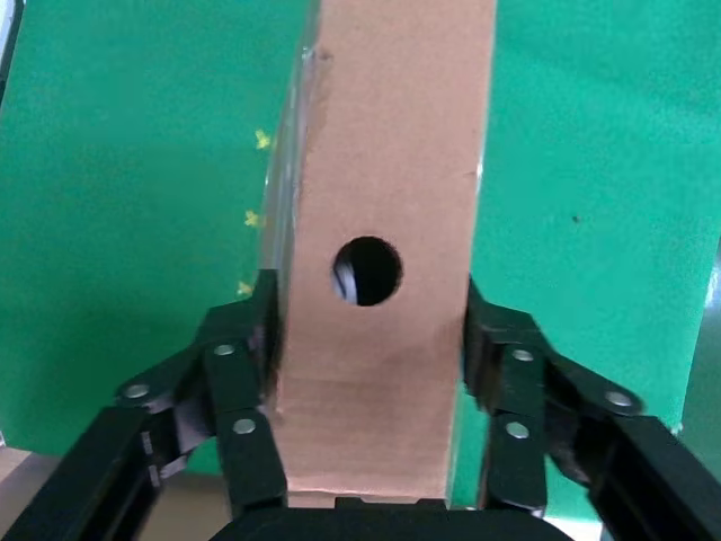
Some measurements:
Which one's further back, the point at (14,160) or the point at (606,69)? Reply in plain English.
Of the point at (14,160) and the point at (606,69), the more distant from the viewpoint is the point at (606,69).

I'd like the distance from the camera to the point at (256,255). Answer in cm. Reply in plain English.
The point at (256,255) appears at a camera distance of 35.5 centimetres.

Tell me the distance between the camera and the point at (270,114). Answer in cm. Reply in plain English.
The camera is separated from the point at (270,114) by 35.5 centimetres.

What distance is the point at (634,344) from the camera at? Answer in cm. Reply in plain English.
The distance from the camera to the point at (634,344) comes out to 41.6 centimetres.

